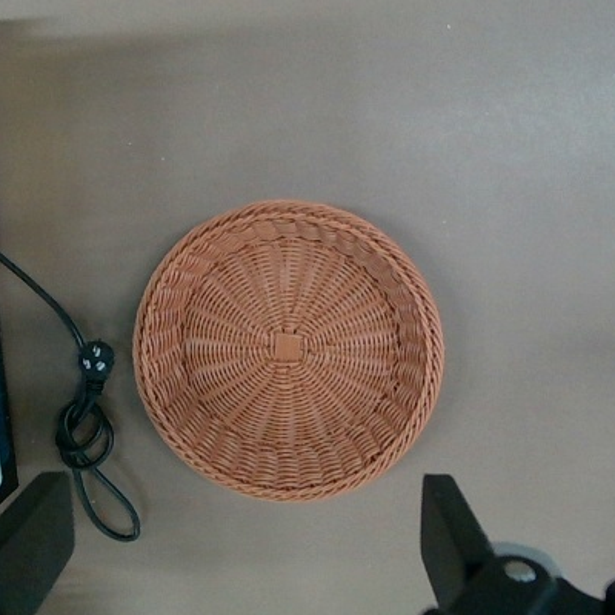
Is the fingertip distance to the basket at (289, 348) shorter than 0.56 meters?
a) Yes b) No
a)
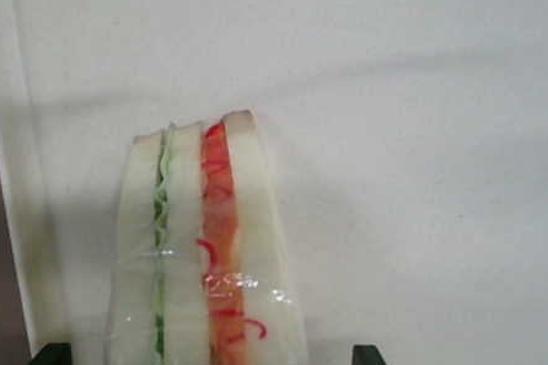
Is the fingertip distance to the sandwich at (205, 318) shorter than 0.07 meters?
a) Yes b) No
a)
